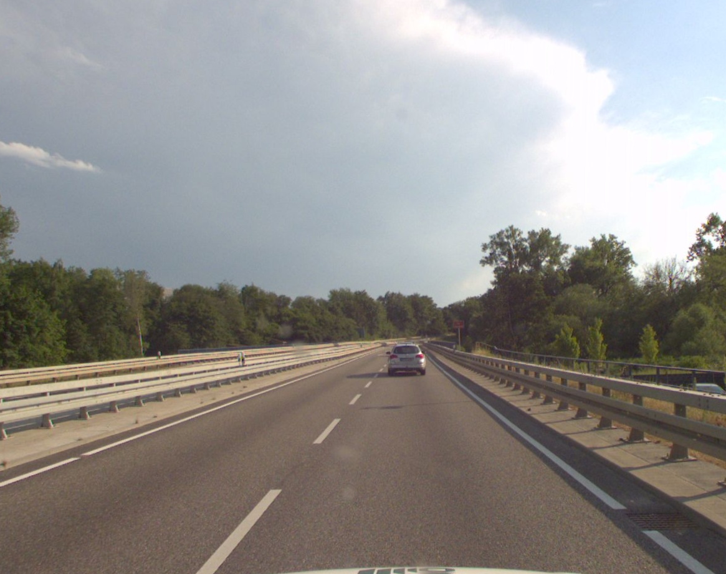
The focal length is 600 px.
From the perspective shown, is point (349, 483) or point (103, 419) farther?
point (103, 419)

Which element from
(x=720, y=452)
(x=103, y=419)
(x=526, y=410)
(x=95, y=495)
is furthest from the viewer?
(x=103, y=419)

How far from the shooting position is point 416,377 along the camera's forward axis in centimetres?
2785

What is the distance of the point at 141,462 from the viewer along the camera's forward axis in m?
8.75

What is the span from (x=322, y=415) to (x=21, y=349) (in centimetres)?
6883

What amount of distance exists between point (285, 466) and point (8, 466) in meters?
3.77

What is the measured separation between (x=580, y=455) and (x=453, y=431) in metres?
3.12

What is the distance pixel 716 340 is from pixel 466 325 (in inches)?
1340

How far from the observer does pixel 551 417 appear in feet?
38.3

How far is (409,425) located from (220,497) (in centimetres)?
573

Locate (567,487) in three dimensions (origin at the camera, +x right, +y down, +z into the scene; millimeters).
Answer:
(2278, 2177, 6364)

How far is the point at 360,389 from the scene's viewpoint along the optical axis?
21.1 metres

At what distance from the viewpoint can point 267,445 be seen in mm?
9971

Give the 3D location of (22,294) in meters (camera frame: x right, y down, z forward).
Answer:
(-39.31, 1.08, 73.38)

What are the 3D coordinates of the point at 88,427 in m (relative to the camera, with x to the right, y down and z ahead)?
(-5.49, 2.84, 12.42)

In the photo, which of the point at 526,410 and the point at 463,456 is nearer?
the point at 463,456

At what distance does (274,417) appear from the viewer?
1356cm

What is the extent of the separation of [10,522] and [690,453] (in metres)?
6.72

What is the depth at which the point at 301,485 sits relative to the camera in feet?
22.3

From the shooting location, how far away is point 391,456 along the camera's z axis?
850 centimetres

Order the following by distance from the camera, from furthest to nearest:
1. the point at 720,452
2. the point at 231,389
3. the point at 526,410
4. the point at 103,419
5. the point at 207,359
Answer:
the point at 207,359, the point at 231,389, the point at 103,419, the point at 526,410, the point at 720,452

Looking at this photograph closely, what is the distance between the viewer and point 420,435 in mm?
10451
